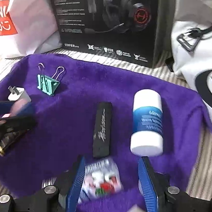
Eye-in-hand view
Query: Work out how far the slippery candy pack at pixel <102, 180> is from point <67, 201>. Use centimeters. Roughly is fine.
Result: Roughly 7 centimetres.
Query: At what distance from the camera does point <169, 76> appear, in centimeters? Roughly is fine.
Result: Roughly 26 centimetres from the viewpoint.
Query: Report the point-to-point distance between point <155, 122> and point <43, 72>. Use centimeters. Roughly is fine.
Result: That's roughly 22 centimetres.
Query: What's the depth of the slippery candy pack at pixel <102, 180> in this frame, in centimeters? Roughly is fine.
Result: I'd estimate 13 centimetres.
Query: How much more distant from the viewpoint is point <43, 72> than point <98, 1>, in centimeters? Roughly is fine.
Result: About 6 centimetres.
